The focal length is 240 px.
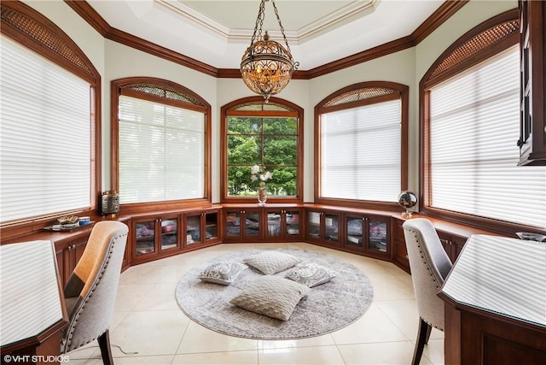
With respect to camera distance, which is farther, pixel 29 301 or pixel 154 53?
pixel 154 53

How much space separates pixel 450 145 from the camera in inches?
129

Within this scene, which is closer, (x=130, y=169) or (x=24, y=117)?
(x=24, y=117)

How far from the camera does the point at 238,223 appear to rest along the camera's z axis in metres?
4.88

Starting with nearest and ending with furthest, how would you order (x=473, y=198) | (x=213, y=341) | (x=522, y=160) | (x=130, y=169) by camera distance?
(x=522, y=160)
(x=213, y=341)
(x=473, y=198)
(x=130, y=169)

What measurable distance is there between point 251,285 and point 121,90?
354 centimetres

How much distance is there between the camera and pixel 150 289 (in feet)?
9.68

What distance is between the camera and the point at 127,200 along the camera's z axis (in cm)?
393

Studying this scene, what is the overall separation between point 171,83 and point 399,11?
3768mm

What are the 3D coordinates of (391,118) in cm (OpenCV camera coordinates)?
(205, -111, 420)

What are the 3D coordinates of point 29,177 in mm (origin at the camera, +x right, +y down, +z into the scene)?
(-2502, -53, 2488)

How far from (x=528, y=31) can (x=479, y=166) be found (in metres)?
2.06

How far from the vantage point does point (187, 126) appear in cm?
468

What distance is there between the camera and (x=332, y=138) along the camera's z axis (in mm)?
4961

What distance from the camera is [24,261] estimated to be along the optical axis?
154 centimetres

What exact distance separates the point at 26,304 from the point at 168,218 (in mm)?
3029

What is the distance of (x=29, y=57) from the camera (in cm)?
249

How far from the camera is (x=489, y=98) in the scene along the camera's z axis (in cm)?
269

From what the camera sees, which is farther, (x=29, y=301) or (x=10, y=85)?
(x=10, y=85)

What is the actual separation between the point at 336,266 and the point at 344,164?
2022 millimetres

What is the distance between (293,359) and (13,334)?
1649 millimetres

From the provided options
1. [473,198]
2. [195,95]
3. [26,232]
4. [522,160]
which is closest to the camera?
[522,160]

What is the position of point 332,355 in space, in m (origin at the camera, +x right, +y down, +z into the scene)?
(0.46, 1.33, 1.87)
